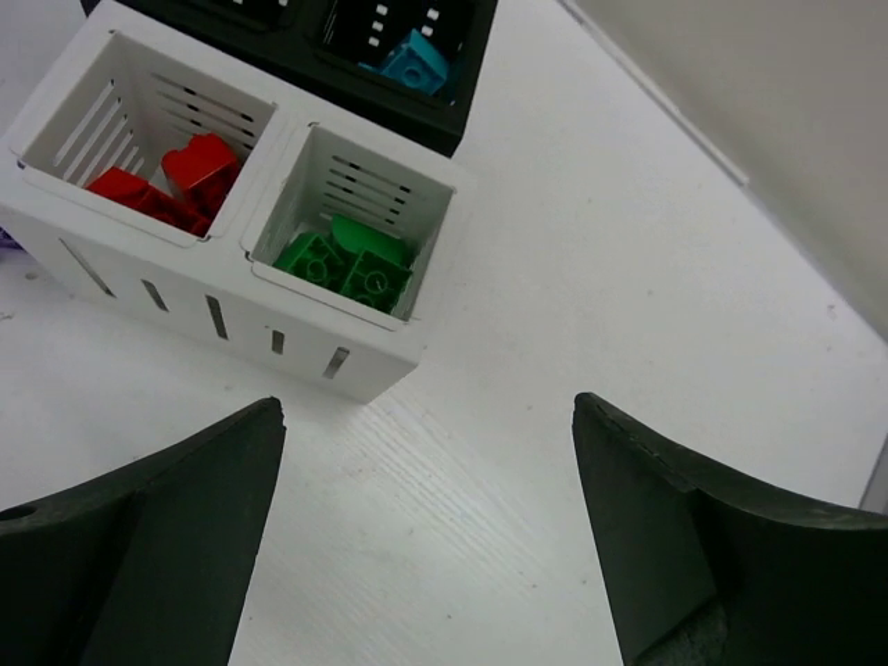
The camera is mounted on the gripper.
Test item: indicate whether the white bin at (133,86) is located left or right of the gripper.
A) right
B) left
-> B
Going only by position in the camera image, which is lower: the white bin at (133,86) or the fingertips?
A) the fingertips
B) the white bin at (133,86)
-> A
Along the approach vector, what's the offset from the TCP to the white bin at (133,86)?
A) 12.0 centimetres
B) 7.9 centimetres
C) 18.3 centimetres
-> C
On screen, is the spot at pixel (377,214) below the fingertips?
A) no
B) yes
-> A
